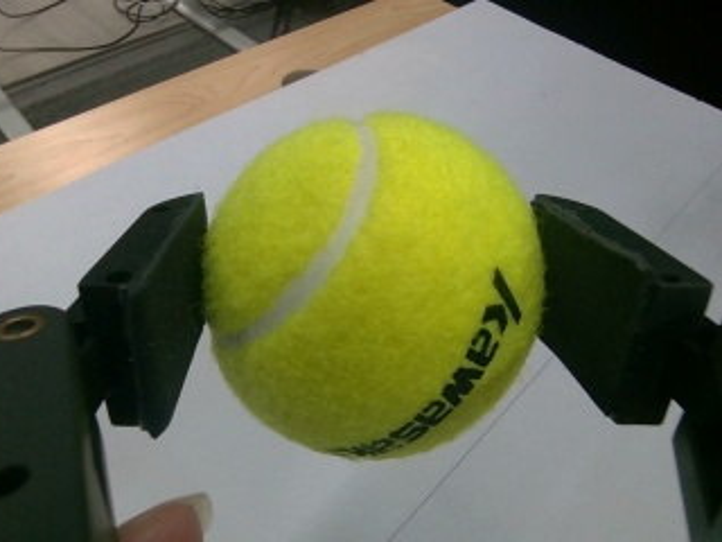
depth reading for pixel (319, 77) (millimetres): 438
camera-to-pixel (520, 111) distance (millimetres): 438
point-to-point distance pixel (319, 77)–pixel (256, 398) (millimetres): 399
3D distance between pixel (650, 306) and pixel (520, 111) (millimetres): 400
